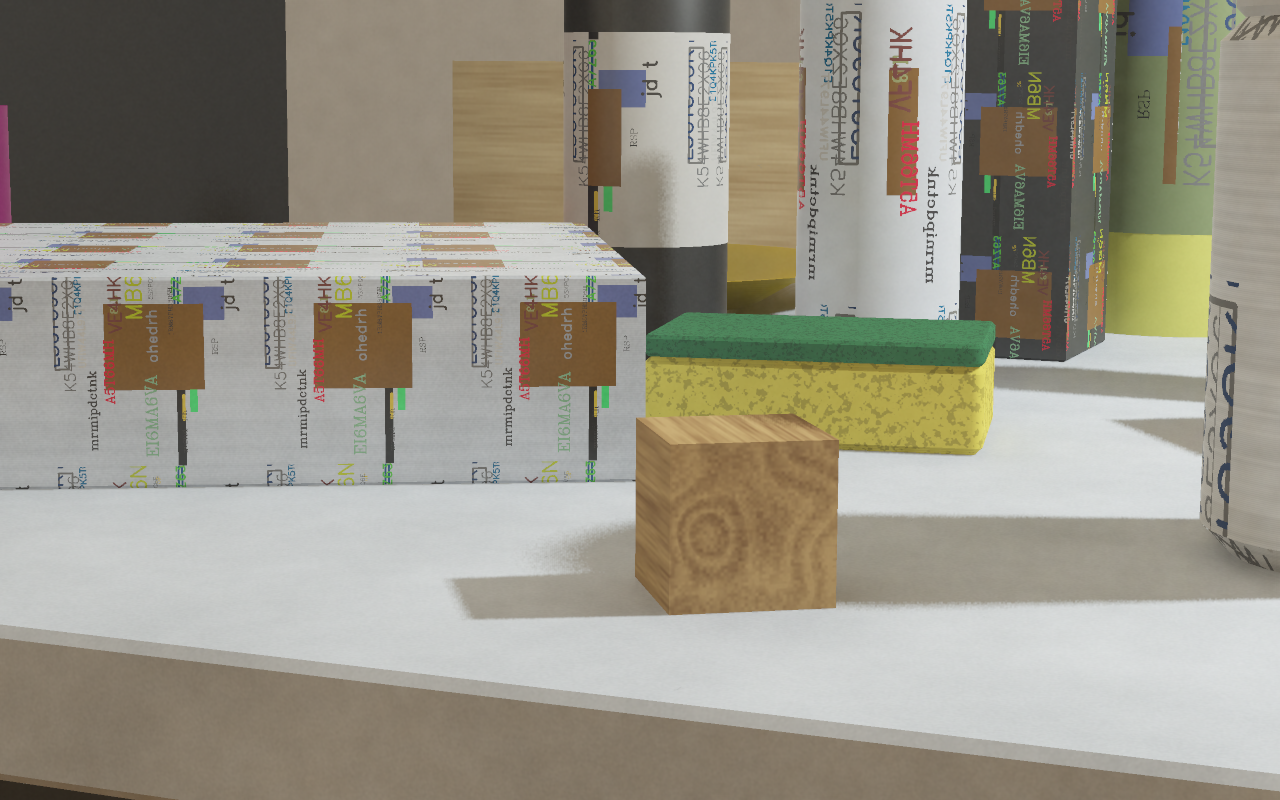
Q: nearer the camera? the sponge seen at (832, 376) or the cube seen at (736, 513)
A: cube
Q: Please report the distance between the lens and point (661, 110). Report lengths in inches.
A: 30.6
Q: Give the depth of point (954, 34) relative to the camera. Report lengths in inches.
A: 27.5
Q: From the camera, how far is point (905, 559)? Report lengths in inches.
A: 18.5
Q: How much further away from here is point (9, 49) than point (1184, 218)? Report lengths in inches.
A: 11.5
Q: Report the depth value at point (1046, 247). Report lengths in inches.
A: 31.0
